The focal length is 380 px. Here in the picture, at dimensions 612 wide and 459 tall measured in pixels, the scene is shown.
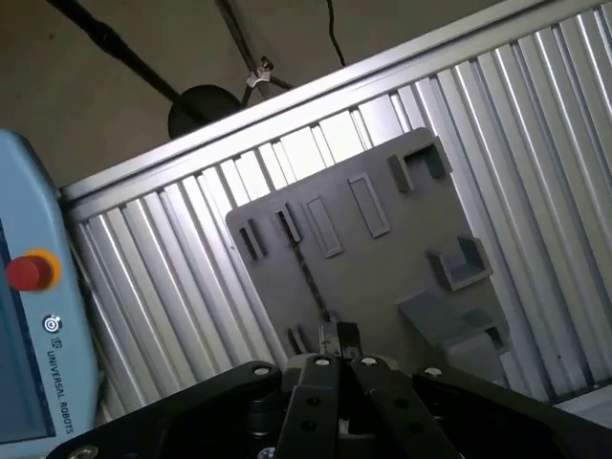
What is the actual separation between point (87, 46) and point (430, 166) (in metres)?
1.193

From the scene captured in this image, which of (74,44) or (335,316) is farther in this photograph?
(74,44)

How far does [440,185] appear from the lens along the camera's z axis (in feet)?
1.146

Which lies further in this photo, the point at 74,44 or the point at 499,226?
the point at 74,44

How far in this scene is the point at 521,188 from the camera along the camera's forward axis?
0.355 metres

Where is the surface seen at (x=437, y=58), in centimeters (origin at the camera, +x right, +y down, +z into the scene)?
(12.1, -16.2, 34.7)

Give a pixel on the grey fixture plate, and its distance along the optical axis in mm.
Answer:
(374, 276), 354 mm

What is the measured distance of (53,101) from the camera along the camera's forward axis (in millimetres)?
1124

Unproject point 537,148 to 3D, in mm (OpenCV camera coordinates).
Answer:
(216, -79, 350)

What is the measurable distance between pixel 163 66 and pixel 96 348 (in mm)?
998

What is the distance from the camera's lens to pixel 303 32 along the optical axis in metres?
1.104

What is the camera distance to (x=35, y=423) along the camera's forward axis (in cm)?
34.2

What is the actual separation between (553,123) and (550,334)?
201mm

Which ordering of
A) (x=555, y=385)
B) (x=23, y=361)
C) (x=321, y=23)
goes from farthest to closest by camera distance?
1. (x=321, y=23)
2. (x=555, y=385)
3. (x=23, y=361)

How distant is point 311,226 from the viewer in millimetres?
343

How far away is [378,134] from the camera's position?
351 millimetres

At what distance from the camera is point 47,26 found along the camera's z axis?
1.106 meters

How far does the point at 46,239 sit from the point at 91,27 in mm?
381
